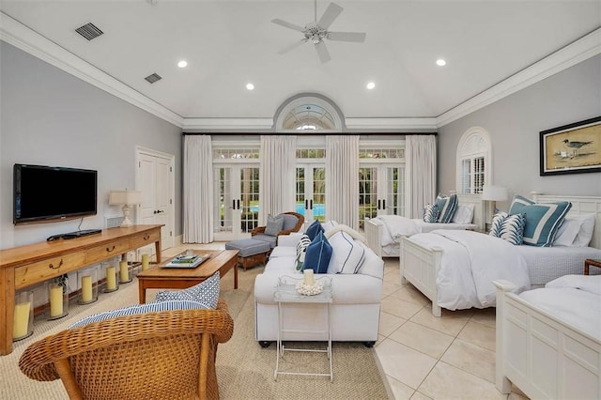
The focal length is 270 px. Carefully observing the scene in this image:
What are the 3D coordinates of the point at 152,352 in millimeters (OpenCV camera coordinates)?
(-582, 600, 1055)

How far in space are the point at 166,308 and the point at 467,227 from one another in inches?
194

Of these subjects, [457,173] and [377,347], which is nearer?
[377,347]

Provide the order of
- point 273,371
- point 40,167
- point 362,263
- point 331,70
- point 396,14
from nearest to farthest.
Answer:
1. point 273,371
2. point 362,263
3. point 40,167
4. point 396,14
5. point 331,70

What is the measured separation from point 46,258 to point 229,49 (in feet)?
14.4

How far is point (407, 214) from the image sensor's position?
6539mm

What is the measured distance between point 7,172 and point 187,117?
13.5 feet

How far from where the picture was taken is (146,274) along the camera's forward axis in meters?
2.74

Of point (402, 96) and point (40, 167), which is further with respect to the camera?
point (402, 96)

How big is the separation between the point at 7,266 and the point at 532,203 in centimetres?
537

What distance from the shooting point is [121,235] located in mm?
3469

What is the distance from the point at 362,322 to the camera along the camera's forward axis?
2.23 meters

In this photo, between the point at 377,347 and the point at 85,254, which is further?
the point at 85,254

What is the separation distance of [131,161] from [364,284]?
14.5ft

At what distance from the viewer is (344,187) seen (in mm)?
6480

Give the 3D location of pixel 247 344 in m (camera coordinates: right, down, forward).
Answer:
(-0.47, 1.27, 2.37)

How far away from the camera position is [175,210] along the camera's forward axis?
6168mm

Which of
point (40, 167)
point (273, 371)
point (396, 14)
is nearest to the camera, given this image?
point (273, 371)

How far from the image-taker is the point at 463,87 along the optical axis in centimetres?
492

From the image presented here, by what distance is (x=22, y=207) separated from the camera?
2750mm

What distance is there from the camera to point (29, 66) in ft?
9.56

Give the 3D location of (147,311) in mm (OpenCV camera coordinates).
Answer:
(-628, 458, 1104)

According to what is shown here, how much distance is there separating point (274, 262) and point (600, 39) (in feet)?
14.3
